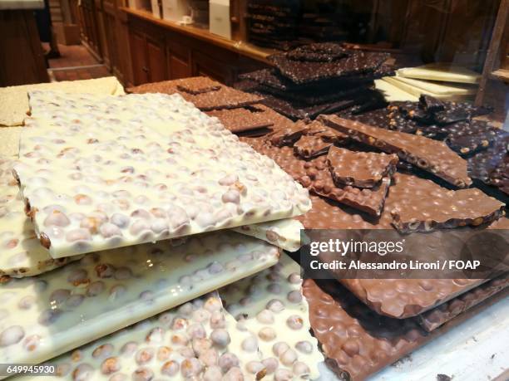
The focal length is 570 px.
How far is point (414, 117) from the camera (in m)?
0.813
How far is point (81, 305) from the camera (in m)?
0.506
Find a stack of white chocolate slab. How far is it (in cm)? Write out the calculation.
Location: (430, 83)
Endpoints: (376, 85), (478, 80)
Apparent size = √((478 - 376)² + (85 - 80)²) = 102 px
True size ≈ 16.9 cm
Distance from the camera = focal length · true size / apparent size = 570 · 16.9 / 102 = 94.4 cm
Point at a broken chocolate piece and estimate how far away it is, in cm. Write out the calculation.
Location: (407, 148)
Endpoints: (321, 115), (471, 180)
Apparent size = √((471 - 321)² + (180 - 115)²) = 163 px
True size ≈ 20.7 cm
Distance from the camera = focal length · true size / apparent size = 570 · 20.7 / 163 = 72.4 cm
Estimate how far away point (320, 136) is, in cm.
76.4
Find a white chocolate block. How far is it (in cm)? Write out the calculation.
Location: (141, 172)
Endpoints: (17, 164), (306, 192)
Apparent size = √((306 - 17)² + (192 - 164)²) = 290 px
True size ≈ 28.2 cm
Distance from the camera = focal length · true size / apparent size = 570 · 28.2 / 290 = 55.4 cm
